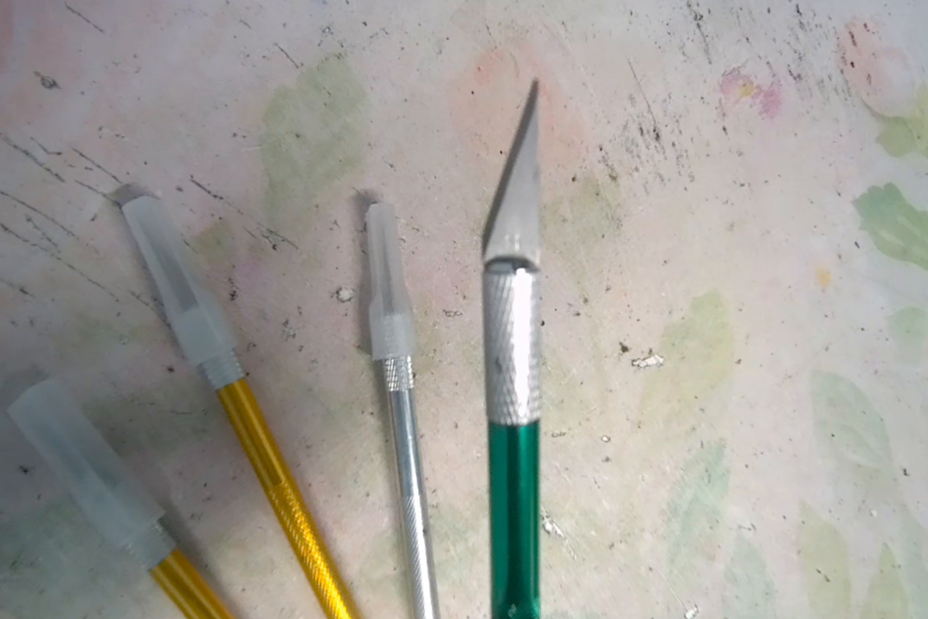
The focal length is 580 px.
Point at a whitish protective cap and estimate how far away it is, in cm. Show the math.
Location: (110, 495)
Edge pixels: (26, 391), (162, 560)
Size in the image = sqrt((162 - 26)^2 + (560 - 391)^2) = 217 px
True size ≈ 4.8 cm
Distance = focal length * true size / size in the image = 580 * 4.8 / 217 = 12.8 cm
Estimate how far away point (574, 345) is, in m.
0.181
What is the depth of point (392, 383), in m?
0.159
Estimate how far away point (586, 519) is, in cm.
17.9
